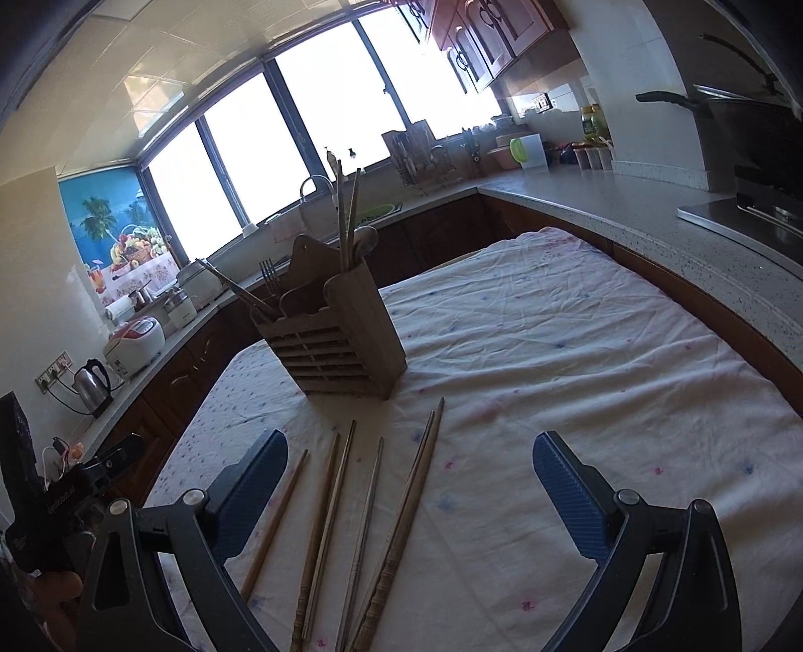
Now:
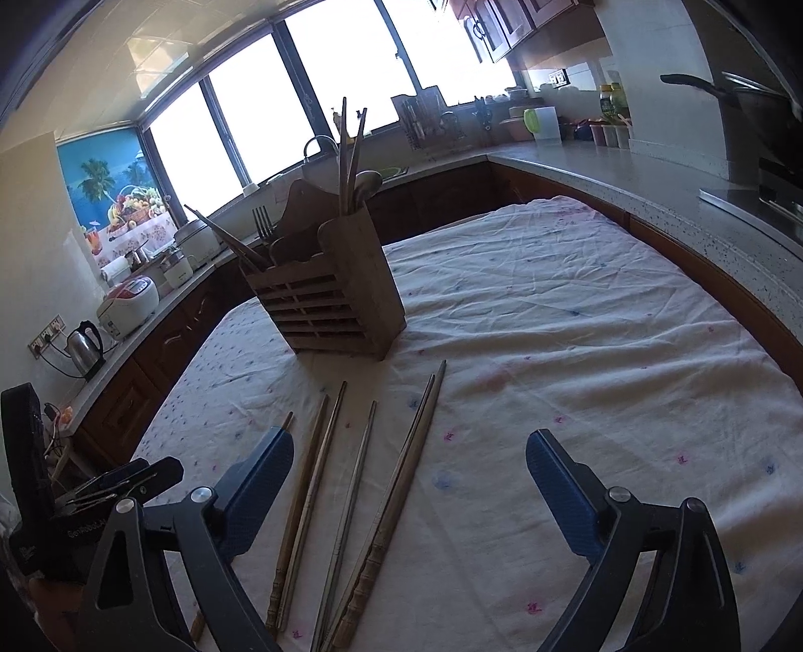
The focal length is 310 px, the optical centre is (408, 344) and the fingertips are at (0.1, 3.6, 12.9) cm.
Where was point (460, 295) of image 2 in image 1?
[455, 335]
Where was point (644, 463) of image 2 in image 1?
[621, 477]
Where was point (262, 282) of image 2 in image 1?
[273, 332]
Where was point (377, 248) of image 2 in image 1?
[377, 299]
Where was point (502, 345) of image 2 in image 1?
[494, 381]
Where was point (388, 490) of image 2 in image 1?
[397, 513]
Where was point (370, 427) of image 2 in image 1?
[378, 461]
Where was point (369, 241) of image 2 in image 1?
[370, 294]
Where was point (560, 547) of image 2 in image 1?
[550, 552]
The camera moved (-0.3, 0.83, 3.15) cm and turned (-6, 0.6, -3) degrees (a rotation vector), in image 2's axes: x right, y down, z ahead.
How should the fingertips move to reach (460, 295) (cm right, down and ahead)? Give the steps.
Match in image 1: (455, 335)
Lens distortion: too large to triangulate
Depth ≈ 33.9 cm
Right of the camera ≈ 5.9 cm
Down from the camera ≈ -5.5 cm
Offset = (right, down, depth) - fingertips = (5.9, -5.5, 33.9) - (0.1, 3.6, 12.9) = (5.8, -9.1, 21.0) cm
If I closed now, would that point be between the fingertips? no
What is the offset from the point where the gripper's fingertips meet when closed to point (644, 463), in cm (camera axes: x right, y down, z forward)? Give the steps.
Match in image 1: (621, 477)
Lens distortion: too large to triangulate
Depth ≈ 13.0 cm
Right of the camera ≈ 13.6 cm
Down from the camera ≈ 6.9 cm
Offset = (right, down, depth) - fingertips = (13.6, 6.9, 13.0) - (0.1, 3.6, 12.9) = (13.5, 3.3, 0.1) cm
If I closed now, would that point be between the fingertips? no
